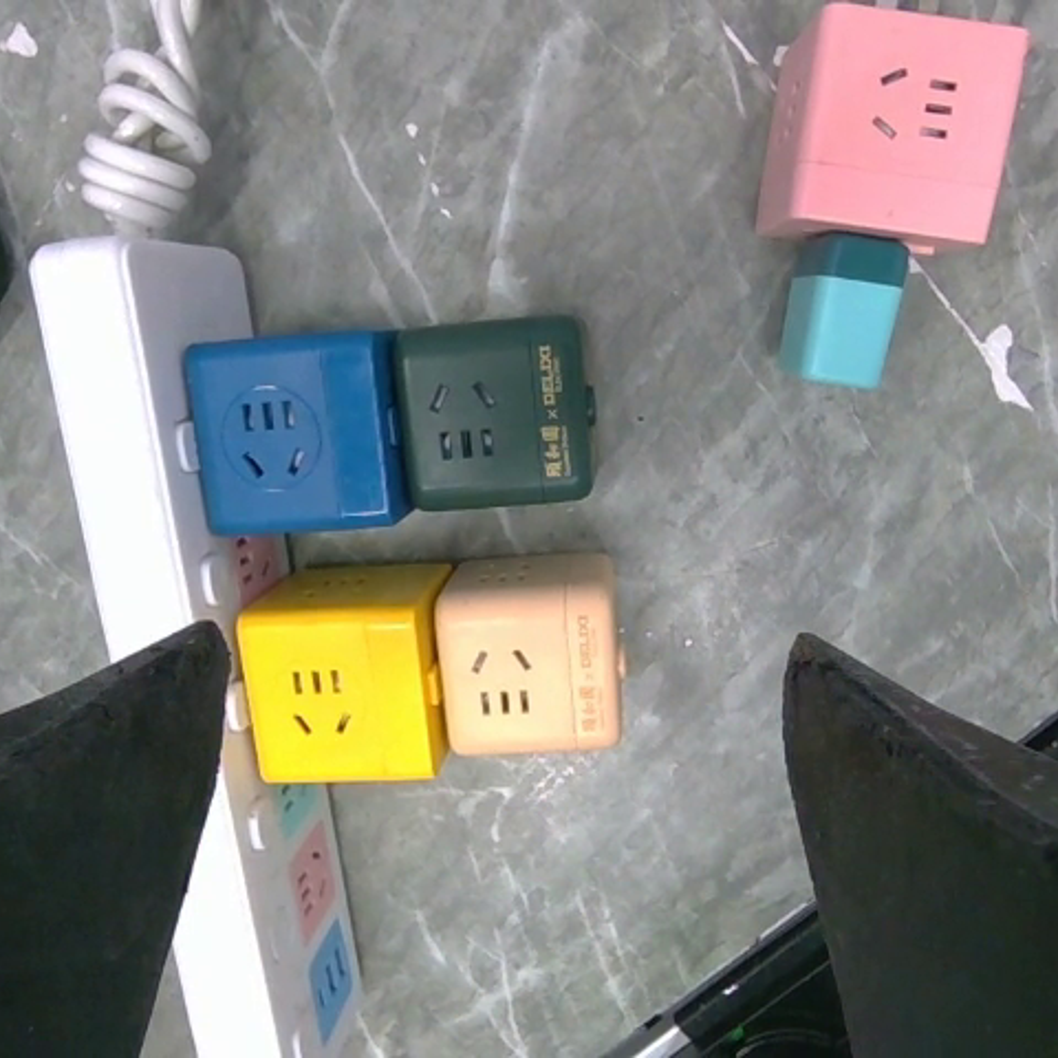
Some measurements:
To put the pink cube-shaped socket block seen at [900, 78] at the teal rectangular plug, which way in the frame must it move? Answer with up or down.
down
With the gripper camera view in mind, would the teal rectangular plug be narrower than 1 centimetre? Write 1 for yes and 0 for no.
0
